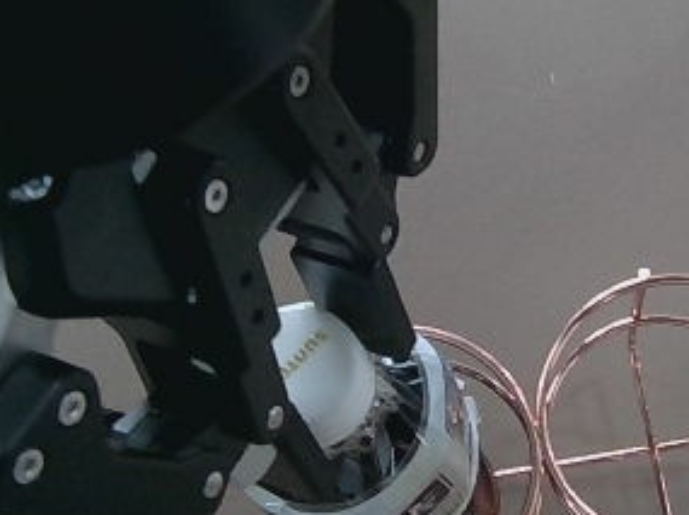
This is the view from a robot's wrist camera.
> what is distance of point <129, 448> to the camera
20.6 centimeters
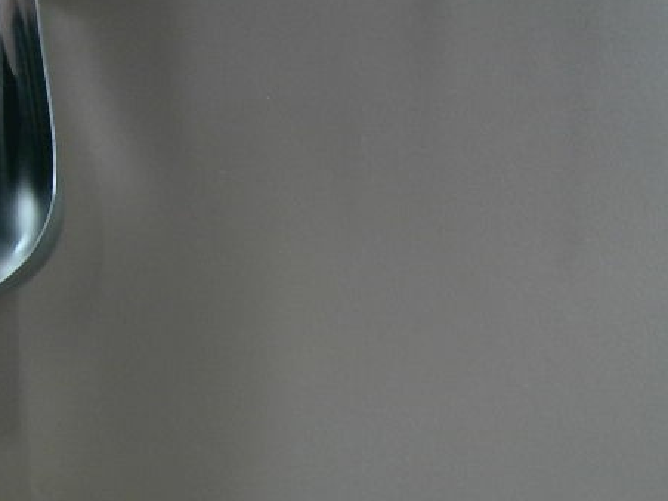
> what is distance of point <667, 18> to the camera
31.1 centimeters
